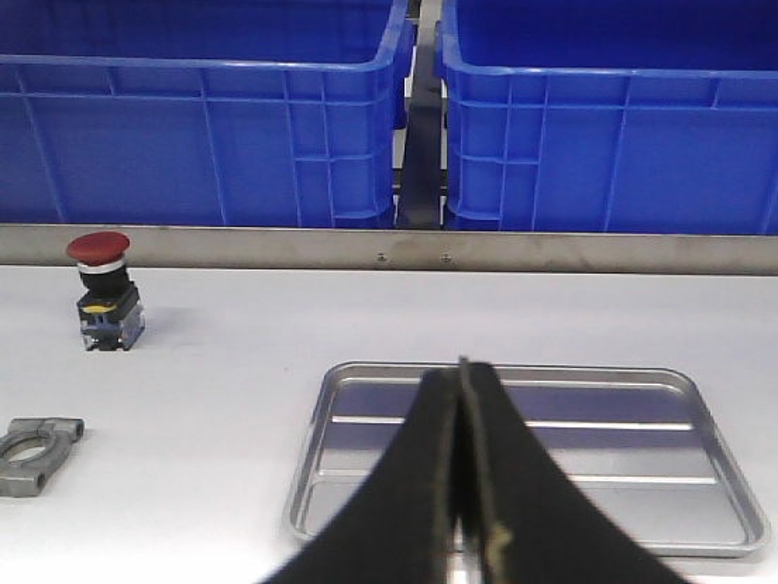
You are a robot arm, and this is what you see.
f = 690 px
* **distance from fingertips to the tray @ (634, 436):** 32.2 cm
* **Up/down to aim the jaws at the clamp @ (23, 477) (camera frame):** down
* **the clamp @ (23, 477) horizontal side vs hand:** left
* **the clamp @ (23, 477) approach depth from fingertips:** 19.0 cm
